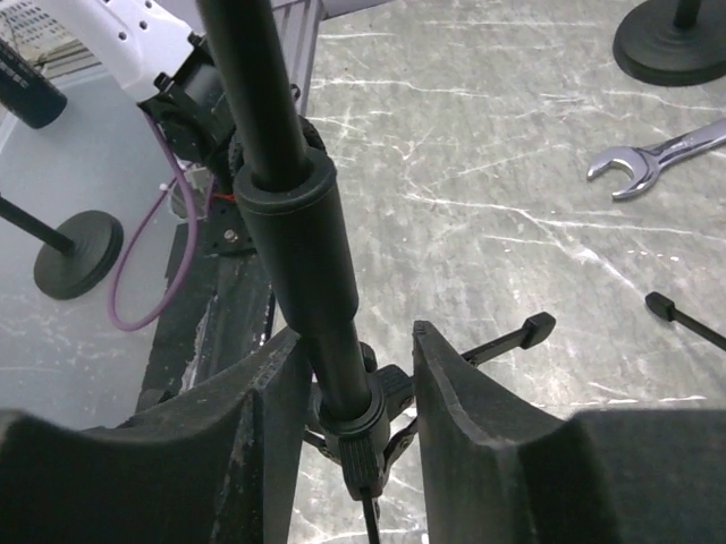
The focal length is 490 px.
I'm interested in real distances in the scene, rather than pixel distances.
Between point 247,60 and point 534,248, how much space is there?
1.156 feet

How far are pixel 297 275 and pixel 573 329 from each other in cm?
30.4

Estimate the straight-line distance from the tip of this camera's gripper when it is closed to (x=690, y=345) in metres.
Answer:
0.278

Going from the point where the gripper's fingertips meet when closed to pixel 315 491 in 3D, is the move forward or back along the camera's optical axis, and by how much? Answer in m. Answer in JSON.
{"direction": "forward", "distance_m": 0.208}

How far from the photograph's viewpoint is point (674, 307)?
0.319 metres

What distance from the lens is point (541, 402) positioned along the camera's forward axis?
0.334 m

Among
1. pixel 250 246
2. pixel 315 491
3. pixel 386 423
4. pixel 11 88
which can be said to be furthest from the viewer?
pixel 11 88

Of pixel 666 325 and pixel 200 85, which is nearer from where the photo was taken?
pixel 666 325

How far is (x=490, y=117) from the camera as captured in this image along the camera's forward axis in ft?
1.532

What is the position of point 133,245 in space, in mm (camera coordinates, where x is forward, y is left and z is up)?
(545, 251, 29)

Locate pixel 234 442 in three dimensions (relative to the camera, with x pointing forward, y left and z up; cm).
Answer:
(7.4, 1.9, -2.6)

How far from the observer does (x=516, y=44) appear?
502 mm

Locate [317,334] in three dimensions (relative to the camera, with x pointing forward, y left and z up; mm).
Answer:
(113, 10, -14)

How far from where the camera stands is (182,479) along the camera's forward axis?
0.056 metres

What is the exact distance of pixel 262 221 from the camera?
0.089 meters

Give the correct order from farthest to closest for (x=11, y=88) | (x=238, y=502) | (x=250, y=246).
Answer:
(x=11, y=88), (x=250, y=246), (x=238, y=502)

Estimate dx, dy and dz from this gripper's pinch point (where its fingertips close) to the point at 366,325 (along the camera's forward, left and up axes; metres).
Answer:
(0.258, -0.004, -0.026)

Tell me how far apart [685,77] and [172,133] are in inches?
17.39

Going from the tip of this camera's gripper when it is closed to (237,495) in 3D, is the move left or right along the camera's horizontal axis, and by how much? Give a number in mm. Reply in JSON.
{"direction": "left", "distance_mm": 19}

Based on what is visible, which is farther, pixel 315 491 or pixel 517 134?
pixel 517 134

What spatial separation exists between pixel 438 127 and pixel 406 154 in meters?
0.042

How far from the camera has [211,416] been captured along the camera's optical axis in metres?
0.077

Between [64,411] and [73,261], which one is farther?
[73,261]

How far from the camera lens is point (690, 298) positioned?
0.331 meters

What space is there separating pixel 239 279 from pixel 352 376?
1.193 ft

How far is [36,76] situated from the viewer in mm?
708

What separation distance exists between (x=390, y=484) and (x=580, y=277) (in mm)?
205
